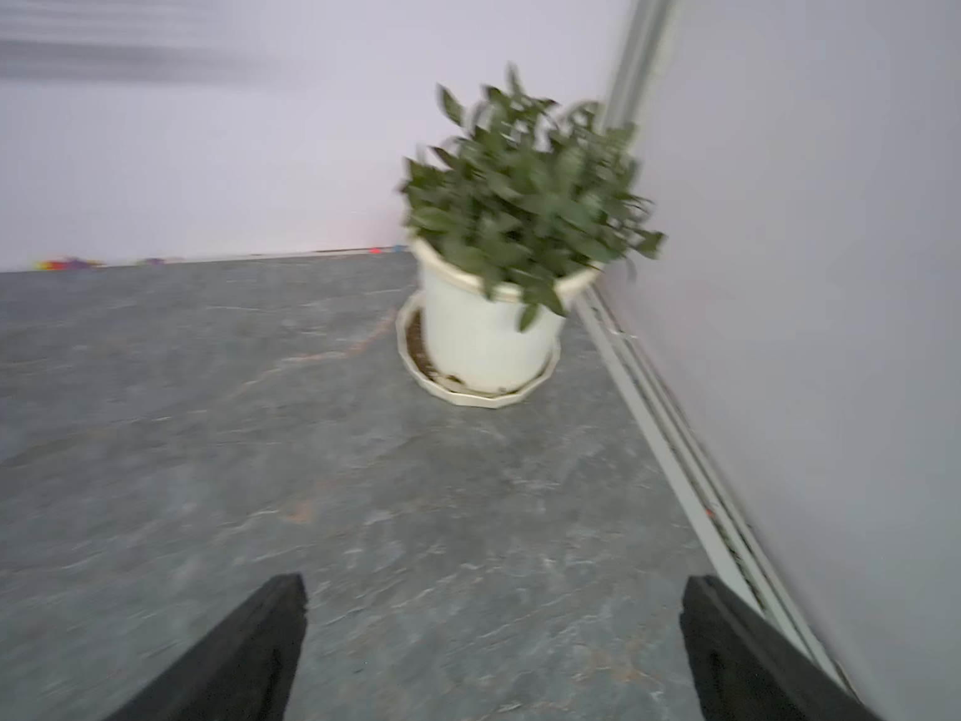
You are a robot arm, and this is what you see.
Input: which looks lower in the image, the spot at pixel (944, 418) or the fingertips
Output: The fingertips are lower in the image.
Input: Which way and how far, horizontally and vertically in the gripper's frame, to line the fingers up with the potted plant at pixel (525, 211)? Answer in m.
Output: Move the gripper 0.02 meters right and 0.05 meters up.
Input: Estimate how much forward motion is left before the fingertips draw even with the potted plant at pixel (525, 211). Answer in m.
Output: About 0.22 meters, forward only.
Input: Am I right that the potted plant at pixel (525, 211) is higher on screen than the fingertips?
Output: Yes.
